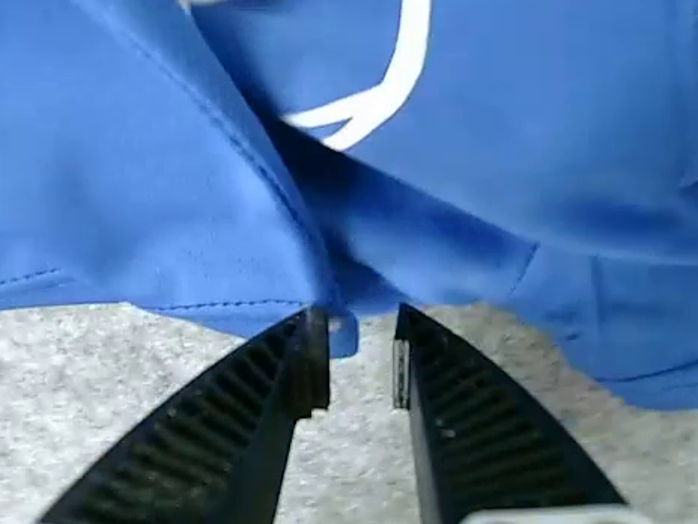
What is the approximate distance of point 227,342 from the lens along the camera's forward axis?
176 millimetres

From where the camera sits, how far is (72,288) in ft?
0.51

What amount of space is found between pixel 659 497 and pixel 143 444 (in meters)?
0.17

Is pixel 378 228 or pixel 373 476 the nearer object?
pixel 378 228

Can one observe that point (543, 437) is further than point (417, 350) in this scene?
No

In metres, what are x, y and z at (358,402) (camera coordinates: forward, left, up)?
(0.185, -0.003, -0.037)

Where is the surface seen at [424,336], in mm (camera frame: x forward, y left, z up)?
(122, -13, -13)

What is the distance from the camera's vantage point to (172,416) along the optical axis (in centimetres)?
10.0

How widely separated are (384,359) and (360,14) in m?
0.09

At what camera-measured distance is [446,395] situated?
10.4 cm

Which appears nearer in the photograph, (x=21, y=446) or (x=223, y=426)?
(x=223, y=426)

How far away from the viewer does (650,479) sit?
0.649ft

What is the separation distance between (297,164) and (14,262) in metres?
0.07

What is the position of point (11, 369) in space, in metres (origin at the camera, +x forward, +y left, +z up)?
(0.183, 0.088, -0.028)

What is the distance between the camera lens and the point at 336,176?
139mm

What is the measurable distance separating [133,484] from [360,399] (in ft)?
0.34

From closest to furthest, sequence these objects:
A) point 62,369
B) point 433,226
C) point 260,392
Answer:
point 260,392 → point 433,226 → point 62,369

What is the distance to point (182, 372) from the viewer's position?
0.18 metres

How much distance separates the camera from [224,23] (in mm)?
115

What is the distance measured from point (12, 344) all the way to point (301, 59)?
0.371ft

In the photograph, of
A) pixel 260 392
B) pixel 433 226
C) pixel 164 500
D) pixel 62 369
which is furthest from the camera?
pixel 62 369

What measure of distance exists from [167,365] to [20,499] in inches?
2.92

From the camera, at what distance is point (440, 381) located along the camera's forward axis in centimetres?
10.8
